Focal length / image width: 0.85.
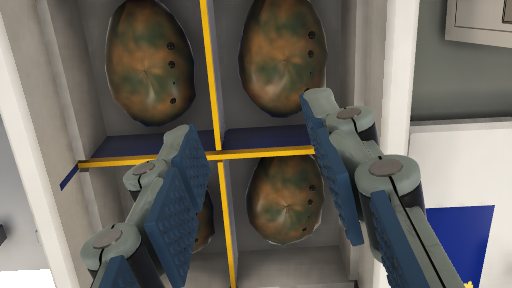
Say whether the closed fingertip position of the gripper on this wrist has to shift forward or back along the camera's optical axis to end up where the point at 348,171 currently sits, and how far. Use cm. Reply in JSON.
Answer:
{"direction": "back", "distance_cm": 4.3}

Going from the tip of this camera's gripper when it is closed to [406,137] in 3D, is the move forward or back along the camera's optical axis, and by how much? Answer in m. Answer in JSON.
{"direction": "forward", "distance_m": 0.049}

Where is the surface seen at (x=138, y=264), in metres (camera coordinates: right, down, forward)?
(-0.031, 0.032, 0.117)

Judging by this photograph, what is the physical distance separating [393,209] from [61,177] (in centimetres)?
20.1

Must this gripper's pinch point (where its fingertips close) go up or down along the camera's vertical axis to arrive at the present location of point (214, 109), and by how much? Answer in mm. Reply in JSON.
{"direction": "up", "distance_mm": 24}

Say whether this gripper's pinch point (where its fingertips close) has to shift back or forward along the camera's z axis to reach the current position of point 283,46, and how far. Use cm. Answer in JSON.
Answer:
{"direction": "forward", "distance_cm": 8.3}

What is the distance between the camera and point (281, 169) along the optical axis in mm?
290

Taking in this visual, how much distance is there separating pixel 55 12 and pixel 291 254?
227 mm

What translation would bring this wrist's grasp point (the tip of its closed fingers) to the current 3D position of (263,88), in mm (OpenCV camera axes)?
(5, -38, 98)

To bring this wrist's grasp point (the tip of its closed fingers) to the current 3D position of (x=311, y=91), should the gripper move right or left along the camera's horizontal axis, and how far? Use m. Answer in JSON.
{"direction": "right", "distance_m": 0.023}

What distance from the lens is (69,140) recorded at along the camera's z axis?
0.256 m

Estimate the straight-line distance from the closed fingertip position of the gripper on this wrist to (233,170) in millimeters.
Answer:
145

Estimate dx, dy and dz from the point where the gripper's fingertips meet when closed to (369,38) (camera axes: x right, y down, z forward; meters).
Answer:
(0.060, -0.060, 0.060)

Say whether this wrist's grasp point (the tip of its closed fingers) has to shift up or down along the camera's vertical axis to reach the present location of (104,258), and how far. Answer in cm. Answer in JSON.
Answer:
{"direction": "down", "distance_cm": 2.5}

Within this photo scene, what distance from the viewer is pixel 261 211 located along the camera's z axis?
30.1cm

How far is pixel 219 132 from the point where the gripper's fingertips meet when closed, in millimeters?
90

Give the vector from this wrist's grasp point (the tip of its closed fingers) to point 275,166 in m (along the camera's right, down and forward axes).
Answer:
(0.014, 0.011, 0.119)

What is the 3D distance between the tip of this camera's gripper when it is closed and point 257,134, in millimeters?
119

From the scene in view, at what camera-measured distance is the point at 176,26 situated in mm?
259

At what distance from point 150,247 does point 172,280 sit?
0.012 metres
